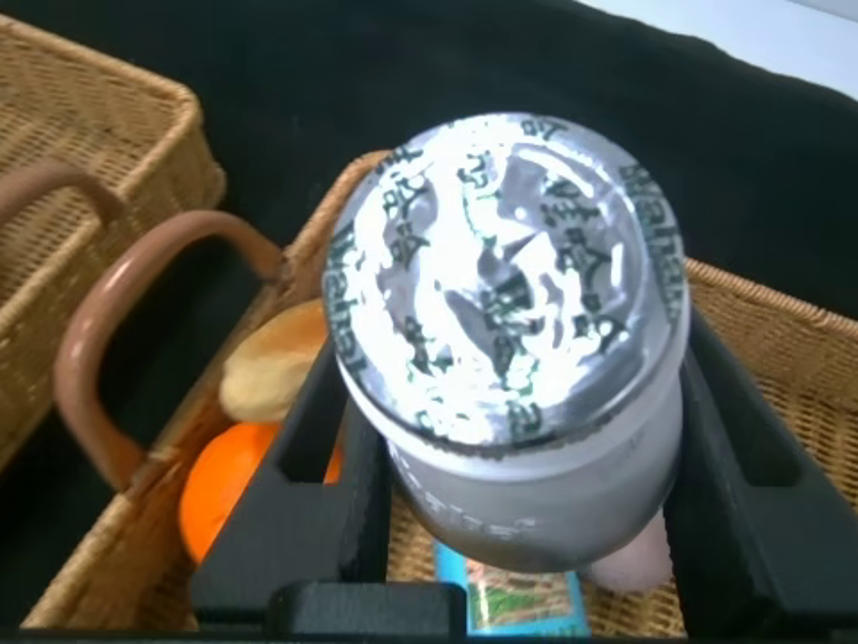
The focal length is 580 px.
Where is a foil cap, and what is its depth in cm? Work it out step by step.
Pixel: (503, 278)
Endpoints: (327, 316), (681, 246)
Size in pixels = √((681 − 327)² + (316 − 246)²) = 361 px
Physical size ≈ 4.2 cm
Distance from the camera = focal length × physical size ÷ size in pixels = 580 × 4.2 ÷ 361 = 6.7 cm
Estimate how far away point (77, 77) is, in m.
0.36
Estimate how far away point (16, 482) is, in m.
0.28
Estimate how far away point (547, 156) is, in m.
0.07
